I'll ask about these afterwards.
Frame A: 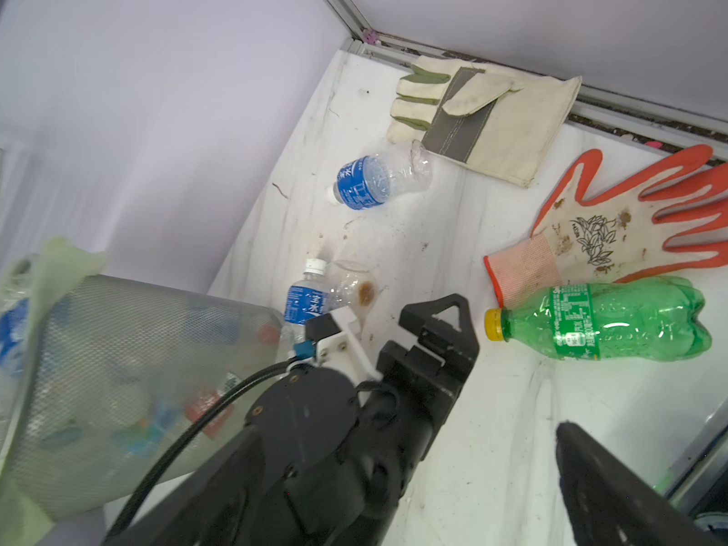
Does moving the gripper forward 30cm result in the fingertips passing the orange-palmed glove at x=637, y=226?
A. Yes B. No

A.

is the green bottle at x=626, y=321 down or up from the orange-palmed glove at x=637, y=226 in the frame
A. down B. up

A.

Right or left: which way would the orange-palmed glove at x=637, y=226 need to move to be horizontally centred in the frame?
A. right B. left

B.

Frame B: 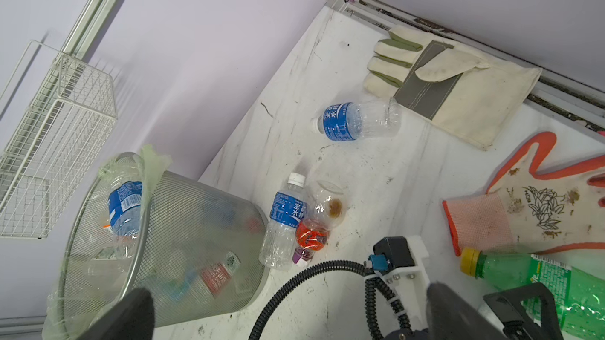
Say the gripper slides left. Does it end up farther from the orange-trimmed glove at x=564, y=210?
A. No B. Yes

B.

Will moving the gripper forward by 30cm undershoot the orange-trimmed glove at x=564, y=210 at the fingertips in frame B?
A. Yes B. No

B.

